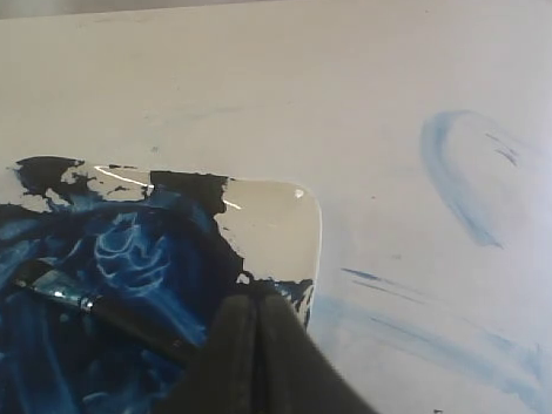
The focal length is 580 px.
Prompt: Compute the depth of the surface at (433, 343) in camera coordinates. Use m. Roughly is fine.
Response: 0.30 metres

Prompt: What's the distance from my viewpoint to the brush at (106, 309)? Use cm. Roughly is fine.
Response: 31 centimetres

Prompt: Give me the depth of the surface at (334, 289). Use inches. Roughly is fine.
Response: 13 inches

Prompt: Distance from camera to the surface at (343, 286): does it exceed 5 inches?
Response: Yes

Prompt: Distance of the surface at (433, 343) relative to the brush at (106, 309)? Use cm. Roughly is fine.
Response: 17 centimetres

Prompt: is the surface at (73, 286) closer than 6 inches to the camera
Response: No

